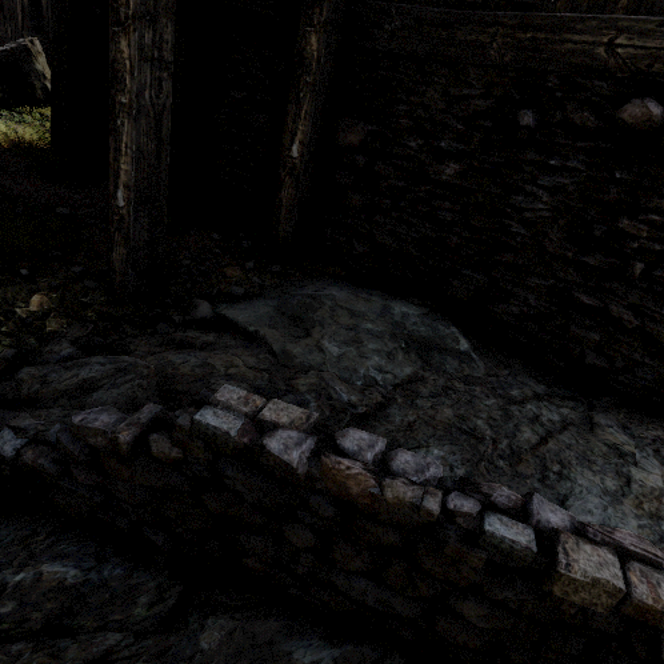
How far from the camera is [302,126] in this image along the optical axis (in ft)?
15.3

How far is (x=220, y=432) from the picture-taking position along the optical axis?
1.62 m

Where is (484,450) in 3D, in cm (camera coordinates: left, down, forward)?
(-107, 82, 293)

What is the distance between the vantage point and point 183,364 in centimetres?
322

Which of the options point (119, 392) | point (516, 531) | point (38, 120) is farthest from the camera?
point (38, 120)

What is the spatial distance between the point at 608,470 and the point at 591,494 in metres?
0.39

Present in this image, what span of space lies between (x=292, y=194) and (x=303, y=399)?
2.90 m

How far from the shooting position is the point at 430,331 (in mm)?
4122

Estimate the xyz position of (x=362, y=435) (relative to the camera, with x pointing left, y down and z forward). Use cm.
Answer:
(-12, 40, 165)

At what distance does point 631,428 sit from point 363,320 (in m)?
2.47

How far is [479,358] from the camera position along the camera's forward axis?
160 inches

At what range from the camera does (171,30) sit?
318 cm

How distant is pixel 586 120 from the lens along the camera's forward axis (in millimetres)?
3557

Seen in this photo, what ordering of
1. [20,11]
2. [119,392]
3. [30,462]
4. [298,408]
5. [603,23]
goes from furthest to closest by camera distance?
[20,11]
[603,23]
[119,392]
[30,462]
[298,408]

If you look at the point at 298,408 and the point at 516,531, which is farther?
the point at 298,408

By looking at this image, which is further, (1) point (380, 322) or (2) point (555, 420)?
(1) point (380, 322)

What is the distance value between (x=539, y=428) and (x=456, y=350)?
1.06 m

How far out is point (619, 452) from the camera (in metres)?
3.16

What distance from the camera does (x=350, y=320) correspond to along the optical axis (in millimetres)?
4026

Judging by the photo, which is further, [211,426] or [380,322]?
[380,322]

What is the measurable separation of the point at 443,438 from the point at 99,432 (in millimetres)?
2110

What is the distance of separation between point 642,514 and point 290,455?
2499mm

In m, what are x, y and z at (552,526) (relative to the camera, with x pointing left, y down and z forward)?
(-0.77, 0.67, 1.46)
